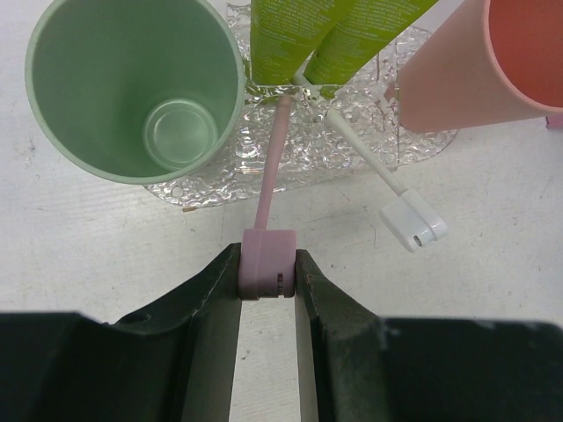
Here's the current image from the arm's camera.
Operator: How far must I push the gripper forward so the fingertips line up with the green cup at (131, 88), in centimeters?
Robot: 11.5 cm
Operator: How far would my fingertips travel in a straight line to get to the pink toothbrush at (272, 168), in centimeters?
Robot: 5.1 cm
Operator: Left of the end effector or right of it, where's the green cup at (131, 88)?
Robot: left
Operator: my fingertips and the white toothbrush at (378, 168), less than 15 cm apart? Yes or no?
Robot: yes
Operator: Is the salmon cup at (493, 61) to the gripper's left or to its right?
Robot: right
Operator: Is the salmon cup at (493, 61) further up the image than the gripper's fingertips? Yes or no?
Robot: yes
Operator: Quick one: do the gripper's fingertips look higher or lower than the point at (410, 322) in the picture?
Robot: higher
